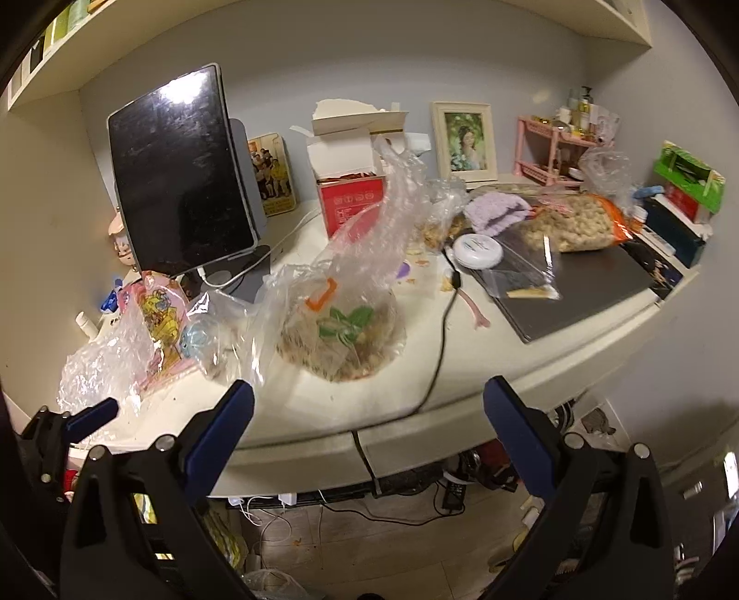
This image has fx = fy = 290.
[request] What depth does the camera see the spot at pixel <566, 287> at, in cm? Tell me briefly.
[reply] Maybe 33.1cm.
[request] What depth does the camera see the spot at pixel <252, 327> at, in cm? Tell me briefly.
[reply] Maybe 28.8cm.
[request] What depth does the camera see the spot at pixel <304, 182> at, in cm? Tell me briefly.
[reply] Maybe 66.6cm.
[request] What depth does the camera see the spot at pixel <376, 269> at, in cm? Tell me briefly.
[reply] Maybe 21.2cm.
